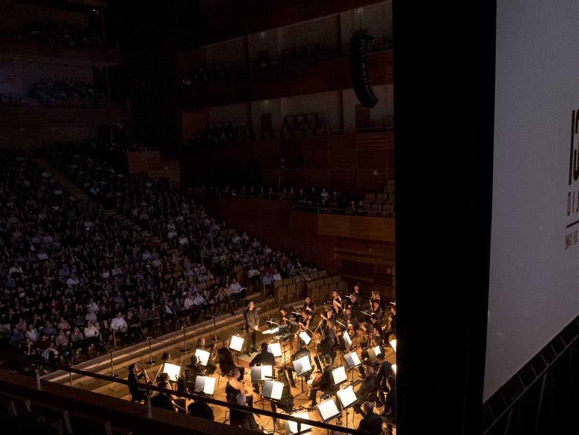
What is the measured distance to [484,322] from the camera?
355cm

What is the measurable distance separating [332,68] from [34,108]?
1354 centimetres

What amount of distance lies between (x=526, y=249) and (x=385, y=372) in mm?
3504

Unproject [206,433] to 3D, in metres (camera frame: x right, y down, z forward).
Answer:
(-0.72, 1.87, 4.16)

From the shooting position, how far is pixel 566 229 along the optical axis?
535 centimetres

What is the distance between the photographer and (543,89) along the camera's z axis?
4451 millimetres

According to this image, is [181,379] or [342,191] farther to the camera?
[342,191]

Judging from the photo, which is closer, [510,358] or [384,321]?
[510,358]

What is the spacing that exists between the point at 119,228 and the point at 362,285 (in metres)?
8.27

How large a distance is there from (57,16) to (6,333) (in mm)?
21813

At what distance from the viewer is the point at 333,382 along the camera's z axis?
714 centimetres

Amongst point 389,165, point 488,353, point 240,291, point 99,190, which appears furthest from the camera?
point 99,190

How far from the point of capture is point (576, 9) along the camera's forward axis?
532cm

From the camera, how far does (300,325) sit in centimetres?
984

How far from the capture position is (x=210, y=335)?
11395 mm

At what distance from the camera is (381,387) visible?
274 inches

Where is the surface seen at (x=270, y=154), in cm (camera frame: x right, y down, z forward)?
(-76, -256, 1952)

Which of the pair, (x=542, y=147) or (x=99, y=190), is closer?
(x=542, y=147)

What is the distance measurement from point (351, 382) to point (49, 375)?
18.1ft

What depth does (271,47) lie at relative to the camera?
21.0 m

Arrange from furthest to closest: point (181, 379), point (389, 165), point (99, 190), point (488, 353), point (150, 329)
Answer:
point (99, 190)
point (389, 165)
point (150, 329)
point (181, 379)
point (488, 353)

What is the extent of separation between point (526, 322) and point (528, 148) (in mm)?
1660

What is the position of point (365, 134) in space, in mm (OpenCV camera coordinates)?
(2600, -2832, 16388)
